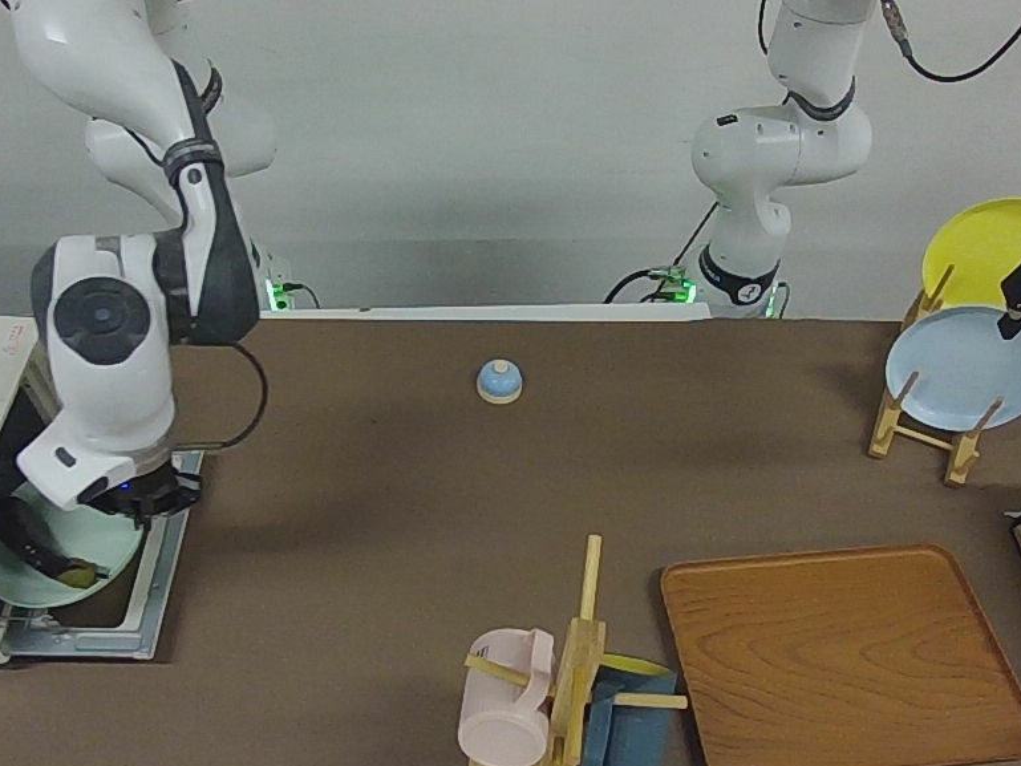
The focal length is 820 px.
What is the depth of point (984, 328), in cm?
102.4
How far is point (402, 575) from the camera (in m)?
0.989
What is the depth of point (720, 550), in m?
1.010
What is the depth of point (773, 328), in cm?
124.0
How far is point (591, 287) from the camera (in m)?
2.020
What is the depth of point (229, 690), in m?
0.899
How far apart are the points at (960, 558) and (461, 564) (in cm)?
61.7
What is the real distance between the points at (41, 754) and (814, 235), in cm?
185.0
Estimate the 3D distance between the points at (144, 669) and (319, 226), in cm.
122.0
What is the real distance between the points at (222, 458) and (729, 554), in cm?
66.4
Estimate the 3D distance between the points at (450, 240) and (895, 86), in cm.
95.7
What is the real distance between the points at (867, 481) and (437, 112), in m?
1.091
